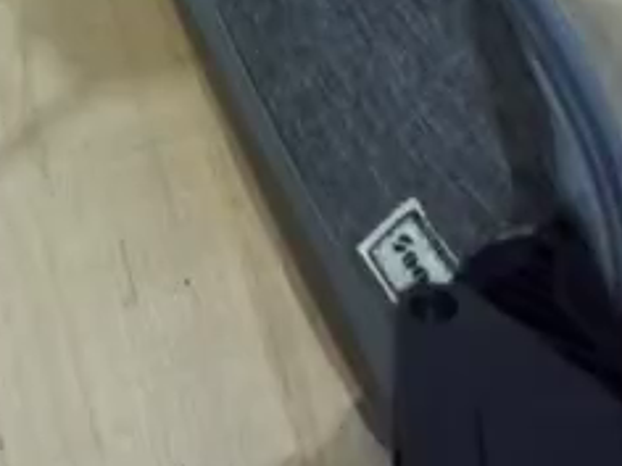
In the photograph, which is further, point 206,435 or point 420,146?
point 206,435

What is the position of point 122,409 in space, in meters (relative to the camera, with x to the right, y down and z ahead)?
(-0.046, 0.044, 0.246)

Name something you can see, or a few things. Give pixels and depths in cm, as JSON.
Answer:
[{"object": "small white label", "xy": [407, 251], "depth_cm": 21.8}]

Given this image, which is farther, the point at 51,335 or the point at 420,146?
the point at 51,335

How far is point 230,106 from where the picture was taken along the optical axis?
11.92 inches

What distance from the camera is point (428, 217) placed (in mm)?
215

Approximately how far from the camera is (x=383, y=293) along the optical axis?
0.22m

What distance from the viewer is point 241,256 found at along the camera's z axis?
0.899 ft

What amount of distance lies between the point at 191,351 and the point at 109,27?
11.8 centimetres

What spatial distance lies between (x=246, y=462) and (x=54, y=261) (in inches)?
3.00

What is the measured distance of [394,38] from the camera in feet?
0.74

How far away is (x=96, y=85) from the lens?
301 millimetres

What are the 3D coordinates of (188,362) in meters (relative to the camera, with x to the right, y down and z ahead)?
(-0.031, 0.033, 0.255)

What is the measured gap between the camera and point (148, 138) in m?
0.29

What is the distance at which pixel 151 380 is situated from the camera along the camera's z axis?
0.825 feet

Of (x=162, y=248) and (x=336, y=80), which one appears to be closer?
(x=336, y=80)

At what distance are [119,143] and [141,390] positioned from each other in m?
0.08

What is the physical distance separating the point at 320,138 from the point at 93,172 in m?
0.07
